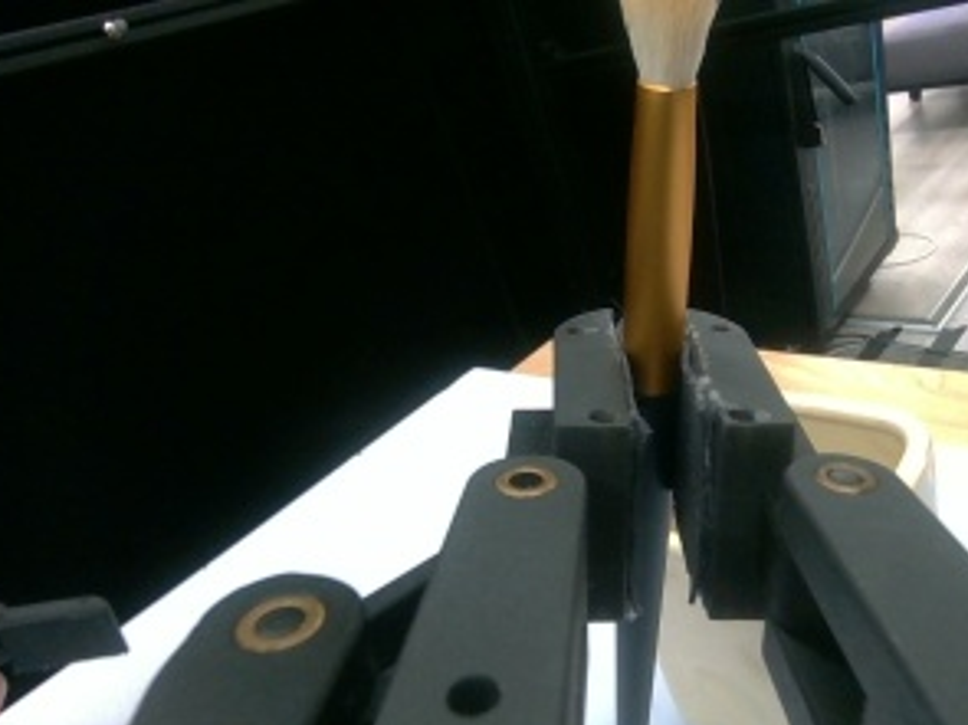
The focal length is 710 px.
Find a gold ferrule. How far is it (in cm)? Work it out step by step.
Location: (664, 123)
Edges: (649, 395), (668, 91)
Apparent span = sqrt((668 - 649)^2 + (395 - 91)^2) = 305 px
True span ≈ 4.3 cm
Distance from the camera = focal length * true span / apparent span = 710 * 4.3 / 305 = 10.0 cm
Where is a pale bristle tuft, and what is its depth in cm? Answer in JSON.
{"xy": [674, 41], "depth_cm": 9.1}
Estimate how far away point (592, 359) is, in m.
0.101
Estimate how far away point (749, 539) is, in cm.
8.7
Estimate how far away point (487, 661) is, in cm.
5.3
